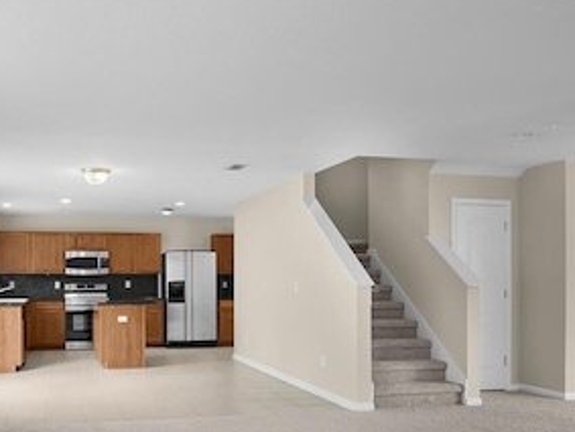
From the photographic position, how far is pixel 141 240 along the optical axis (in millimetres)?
11986

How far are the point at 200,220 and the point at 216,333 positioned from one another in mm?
2238

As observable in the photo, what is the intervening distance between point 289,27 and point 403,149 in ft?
10.7

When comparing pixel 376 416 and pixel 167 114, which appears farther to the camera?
pixel 376 416

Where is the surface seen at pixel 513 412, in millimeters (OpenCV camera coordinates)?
(2095, 1892, 6445)

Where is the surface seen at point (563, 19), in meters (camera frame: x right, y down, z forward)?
(1.28, -0.92, 3.48)

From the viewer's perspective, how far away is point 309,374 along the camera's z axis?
7454 millimetres

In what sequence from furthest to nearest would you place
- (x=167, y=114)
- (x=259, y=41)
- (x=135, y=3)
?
1. (x=167, y=114)
2. (x=259, y=41)
3. (x=135, y=3)

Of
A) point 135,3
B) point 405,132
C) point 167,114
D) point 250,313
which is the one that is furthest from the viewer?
point 250,313

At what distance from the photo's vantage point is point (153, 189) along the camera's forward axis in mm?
8574

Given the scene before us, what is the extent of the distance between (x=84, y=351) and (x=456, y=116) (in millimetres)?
8119

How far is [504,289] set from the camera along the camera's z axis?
26.1 ft

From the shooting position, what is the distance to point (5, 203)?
973cm

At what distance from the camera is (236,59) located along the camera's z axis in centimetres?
376

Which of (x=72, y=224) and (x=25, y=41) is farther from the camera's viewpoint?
(x=72, y=224)

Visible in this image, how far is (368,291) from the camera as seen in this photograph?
651 cm

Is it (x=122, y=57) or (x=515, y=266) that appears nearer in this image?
(x=122, y=57)

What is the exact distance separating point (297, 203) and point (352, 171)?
8.11 ft

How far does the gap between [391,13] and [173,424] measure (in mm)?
3783

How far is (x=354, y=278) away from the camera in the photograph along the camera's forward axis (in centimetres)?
661

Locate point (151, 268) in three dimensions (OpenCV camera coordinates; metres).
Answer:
(-2.59, 1.00, 12.04)

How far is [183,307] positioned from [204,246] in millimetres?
1359

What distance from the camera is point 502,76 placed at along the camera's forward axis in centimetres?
433
